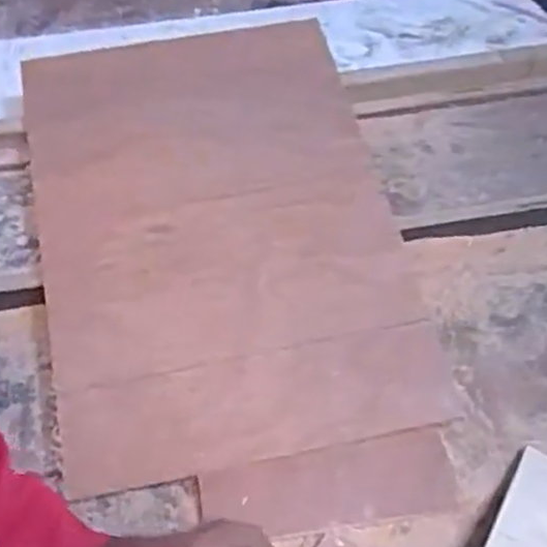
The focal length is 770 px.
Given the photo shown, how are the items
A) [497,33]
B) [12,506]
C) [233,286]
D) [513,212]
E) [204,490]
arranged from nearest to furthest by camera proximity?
[12,506] → [204,490] → [233,286] → [513,212] → [497,33]

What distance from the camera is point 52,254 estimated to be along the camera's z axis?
547 mm

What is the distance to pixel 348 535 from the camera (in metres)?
0.462

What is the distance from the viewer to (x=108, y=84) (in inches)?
24.00

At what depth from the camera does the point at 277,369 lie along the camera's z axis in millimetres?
507

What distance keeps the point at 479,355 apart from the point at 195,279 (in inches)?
7.96

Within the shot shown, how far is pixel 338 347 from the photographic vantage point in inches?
20.37

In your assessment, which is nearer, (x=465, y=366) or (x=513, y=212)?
(x=465, y=366)

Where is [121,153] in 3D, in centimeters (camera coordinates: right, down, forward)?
(-11.7, -9.2, 58.2)

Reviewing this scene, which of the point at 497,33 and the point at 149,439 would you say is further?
the point at 497,33

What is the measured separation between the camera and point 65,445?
1.569ft

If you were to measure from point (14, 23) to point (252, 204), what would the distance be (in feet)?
1.127

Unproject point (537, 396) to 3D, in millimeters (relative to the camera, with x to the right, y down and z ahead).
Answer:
(172, 81, 525)

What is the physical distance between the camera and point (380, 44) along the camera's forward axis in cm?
72.6

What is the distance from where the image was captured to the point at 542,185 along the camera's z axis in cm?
60.5

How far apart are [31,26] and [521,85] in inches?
17.81

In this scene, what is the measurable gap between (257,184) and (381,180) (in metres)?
0.095

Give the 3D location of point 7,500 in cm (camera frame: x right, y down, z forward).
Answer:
(-12.6, 10.7, 35.7)

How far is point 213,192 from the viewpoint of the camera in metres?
0.572

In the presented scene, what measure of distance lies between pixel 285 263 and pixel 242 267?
0.031 meters

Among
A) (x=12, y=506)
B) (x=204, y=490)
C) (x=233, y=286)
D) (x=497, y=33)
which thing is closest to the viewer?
(x=12, y=506)

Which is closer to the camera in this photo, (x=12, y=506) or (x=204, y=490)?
(x=12, y=506)

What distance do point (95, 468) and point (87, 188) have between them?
8.25 inches
